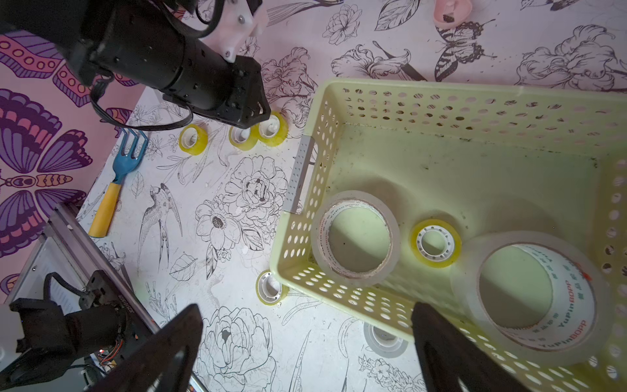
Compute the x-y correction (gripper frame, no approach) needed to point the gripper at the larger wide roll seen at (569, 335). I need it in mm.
right: 215 mm / down: 92 mm

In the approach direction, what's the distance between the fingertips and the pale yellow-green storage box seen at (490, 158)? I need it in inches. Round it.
7 in

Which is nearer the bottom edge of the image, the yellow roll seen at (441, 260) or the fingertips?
the fingertips

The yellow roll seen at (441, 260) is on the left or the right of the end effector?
right

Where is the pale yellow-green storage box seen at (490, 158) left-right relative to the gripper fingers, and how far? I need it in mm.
right: 207 mm

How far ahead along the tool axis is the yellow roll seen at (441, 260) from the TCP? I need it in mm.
119 mm

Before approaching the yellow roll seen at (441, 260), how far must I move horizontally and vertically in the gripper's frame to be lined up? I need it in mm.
right: 141 mm / down: 77 mm

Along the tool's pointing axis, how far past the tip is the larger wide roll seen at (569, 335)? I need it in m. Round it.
0.05 m

